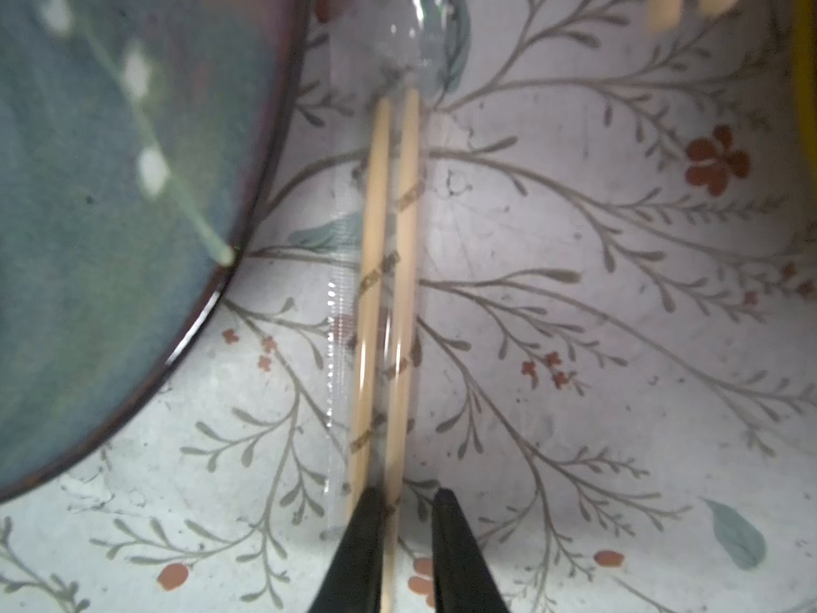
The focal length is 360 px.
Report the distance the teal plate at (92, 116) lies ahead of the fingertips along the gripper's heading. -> 1.6 centimetres
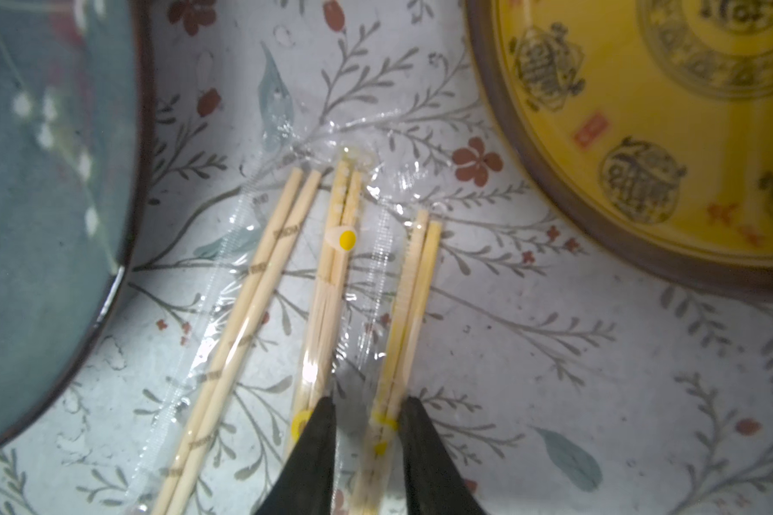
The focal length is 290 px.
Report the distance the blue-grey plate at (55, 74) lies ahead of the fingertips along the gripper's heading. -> 4.2 centimetres
